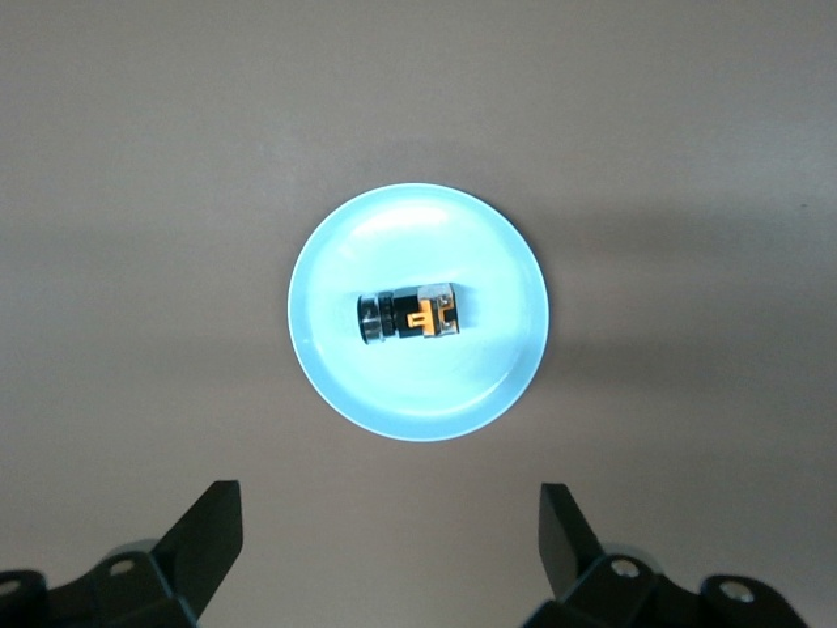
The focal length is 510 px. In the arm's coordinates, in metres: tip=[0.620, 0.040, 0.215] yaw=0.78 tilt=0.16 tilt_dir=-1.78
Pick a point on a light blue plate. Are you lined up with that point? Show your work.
Light blue plate: pixel (411, 234)
Spot straight below the gripper: (447, 353)
Error right in the image ≈ -0.024 m
Error up in the image ≈ 0.087 m
Image right, in the arm's axes = (cos(yaw), sin(yaw)) = (cos(0.78), sin(0.78)) = (0.711, 0.703)
Image up, in the arm's axes = (-sin(yaw), cos(yaw)) = (-0.703, 0.711)
Move = error right · image right + error up · image up = -0.024 · (0.711, 0.703) + 0.087 · (-0.703, 0.711) = (-0.078, 0.045) m
Goal = tip + move = (0.620, 0.040) + (-0.078, 0.045) = (0.542, 0.085) m
Length of the move = √((-0.078)² + 0.045²) = 0.090 m
Lined up (within 0.02 m)? 0.090 ≥ 0.02, so no
